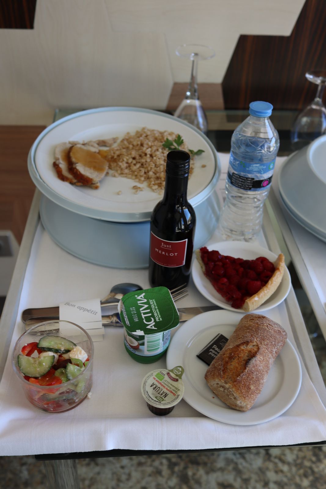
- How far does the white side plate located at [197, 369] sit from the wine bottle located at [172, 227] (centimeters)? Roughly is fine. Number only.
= 16
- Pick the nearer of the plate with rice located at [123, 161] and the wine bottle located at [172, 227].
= wine bottle
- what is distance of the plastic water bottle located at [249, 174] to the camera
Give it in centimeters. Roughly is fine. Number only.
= 74
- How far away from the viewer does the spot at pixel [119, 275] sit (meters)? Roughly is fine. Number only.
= 0.75
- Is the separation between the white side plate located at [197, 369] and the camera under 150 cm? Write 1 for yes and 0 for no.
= 1
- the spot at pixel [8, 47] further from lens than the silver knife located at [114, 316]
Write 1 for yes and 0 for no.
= 1
